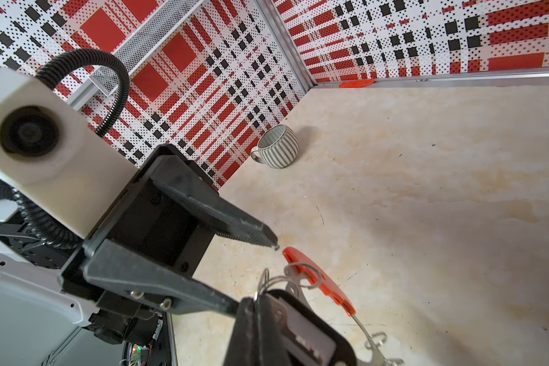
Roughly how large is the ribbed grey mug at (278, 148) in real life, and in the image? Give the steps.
Actual span ≈ 10.9 cm
Opposite edges: (261, 136), (293, 160)
Span in the image = sqrt((293 - 261)^2 + (160 - 136)^2) = 40 px
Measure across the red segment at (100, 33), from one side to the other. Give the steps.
Actual span ≈ 6.7 cm
Opposite edges: (93, 41), (113, 22)
Span in the image = sqrt((113 - 93)^2 + (41 - 22)^2) = 28 px
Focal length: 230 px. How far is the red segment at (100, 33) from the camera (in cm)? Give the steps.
Depth = focal length * actual span / span in the image = 230 * 6.7 / 28 = 55.0 cm
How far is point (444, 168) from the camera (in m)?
0.342
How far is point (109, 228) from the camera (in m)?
0.126
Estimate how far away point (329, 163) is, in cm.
50.2
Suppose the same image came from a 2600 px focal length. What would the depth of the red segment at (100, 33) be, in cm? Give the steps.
Depth = focal length * actual span / span in the image = 2600 * 6.7 / 28 = 622.1 cm
